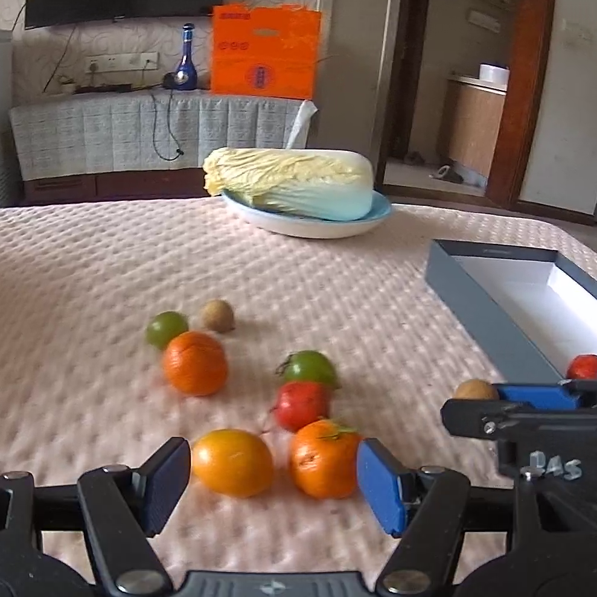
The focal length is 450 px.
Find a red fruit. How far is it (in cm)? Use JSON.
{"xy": [300, 401], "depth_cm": 23.3}
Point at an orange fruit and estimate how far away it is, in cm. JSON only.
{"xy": [193, 360], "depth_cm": 25.1}
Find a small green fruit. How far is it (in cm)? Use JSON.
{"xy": [170, 325], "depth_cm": 28.9}
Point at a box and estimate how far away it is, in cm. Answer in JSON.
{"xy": [264, 49], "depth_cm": 145.2}
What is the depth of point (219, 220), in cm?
50.2
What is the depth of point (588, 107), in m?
2.10
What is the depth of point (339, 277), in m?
0.41
